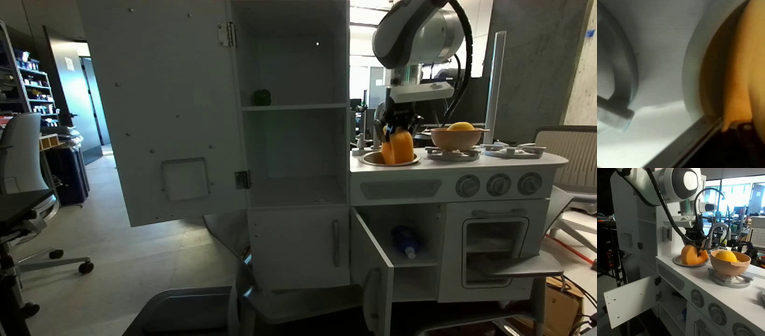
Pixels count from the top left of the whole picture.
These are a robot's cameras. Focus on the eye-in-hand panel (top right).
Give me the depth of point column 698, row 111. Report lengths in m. 0.194 m
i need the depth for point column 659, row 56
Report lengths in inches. 7.5 in
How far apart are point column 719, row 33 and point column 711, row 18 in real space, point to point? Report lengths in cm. 1.1 cm
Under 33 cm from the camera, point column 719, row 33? yes
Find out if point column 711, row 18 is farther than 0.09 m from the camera yes
